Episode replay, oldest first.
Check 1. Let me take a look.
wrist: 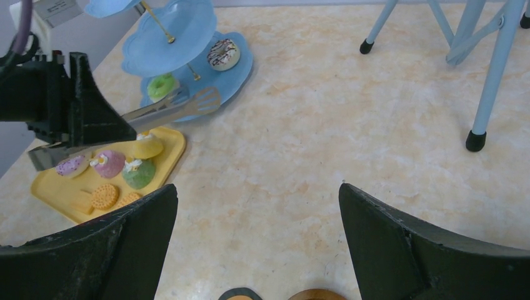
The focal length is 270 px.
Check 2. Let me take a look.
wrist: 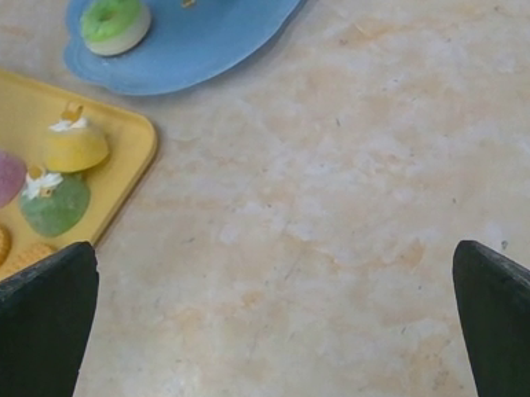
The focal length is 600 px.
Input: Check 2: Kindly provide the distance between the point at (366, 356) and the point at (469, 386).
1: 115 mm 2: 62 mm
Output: 2: 62 mm
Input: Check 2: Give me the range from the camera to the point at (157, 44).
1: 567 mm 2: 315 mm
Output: 1: 567 mm
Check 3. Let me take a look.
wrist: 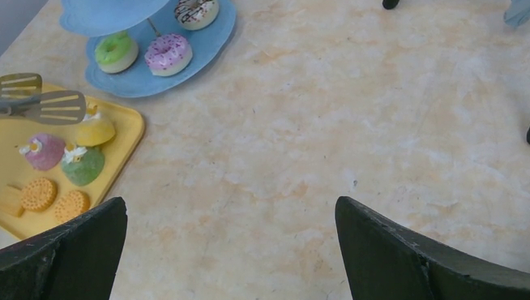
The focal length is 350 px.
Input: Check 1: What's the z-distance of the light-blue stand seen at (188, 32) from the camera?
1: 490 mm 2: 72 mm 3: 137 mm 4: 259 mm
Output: 1: 490 mm
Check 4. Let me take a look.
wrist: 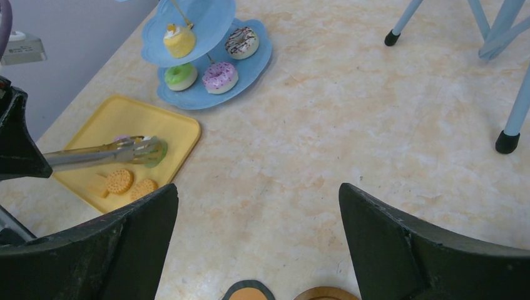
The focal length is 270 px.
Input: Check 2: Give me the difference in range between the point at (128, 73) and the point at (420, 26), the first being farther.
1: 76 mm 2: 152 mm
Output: 1: 76 mm
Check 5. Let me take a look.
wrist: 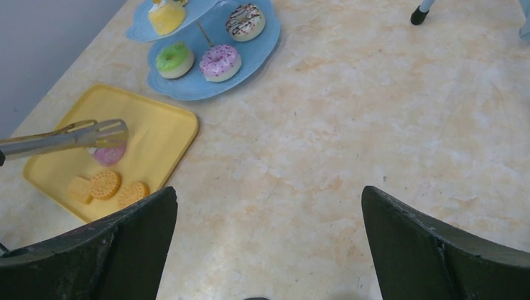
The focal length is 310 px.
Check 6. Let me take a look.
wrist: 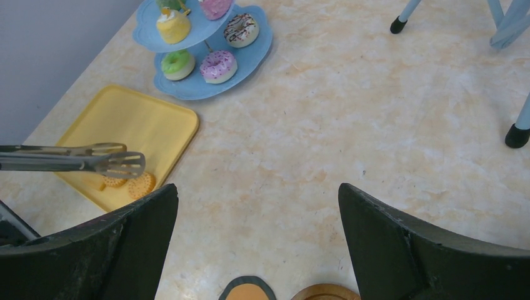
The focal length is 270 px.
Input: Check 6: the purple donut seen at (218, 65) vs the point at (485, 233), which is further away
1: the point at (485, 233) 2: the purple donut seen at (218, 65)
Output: 2: the purple donut seen at (218, 65)
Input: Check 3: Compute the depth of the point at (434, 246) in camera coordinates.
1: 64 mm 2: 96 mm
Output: 2: 96 mm
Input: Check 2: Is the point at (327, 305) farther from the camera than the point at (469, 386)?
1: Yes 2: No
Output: 1: Yes
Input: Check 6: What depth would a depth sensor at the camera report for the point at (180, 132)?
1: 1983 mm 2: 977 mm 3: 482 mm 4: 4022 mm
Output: 3: 482 mm
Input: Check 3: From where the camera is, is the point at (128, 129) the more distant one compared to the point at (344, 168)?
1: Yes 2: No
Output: 1: Yes
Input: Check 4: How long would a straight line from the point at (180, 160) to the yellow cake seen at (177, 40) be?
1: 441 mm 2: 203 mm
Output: 2: 203 mm
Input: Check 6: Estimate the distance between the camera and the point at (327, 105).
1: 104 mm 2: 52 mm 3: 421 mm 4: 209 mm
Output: 3: 421 mm
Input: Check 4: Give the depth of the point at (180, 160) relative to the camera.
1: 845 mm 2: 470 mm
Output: 2: 470 mm
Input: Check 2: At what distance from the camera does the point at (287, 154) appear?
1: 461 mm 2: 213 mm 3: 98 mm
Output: 1: 461 mm
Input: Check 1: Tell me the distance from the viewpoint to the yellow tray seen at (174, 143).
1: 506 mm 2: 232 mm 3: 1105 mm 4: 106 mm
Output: 1: 506 mm
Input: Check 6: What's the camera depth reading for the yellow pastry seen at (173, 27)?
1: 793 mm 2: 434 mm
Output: 2: 434 mm
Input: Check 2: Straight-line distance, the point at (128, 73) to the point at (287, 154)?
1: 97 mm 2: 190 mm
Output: 2: 190 mm
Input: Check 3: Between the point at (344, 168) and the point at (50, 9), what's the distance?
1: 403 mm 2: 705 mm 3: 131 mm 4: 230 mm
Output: 2: 705 mm
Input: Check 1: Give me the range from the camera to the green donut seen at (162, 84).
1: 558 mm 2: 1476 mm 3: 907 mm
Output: 1: 558 mm
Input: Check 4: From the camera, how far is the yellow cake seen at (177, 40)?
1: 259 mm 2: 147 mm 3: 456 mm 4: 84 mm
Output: 3: 456 mm
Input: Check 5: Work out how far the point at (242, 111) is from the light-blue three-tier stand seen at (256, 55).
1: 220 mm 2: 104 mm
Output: 2: 104 mm
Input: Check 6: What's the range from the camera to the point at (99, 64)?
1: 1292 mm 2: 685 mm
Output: 2: 685 mm
